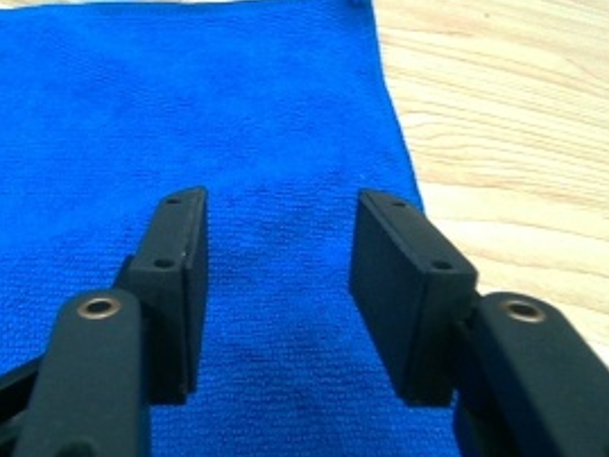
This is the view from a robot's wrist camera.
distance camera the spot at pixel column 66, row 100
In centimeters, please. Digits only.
19.1
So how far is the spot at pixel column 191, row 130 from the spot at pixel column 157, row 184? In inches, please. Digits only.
1.1
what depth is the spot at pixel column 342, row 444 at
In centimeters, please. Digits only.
13.5
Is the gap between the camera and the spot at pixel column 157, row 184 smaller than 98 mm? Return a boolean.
false
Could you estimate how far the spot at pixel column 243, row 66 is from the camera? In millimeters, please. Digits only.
213
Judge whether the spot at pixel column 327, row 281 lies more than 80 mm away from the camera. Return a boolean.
true
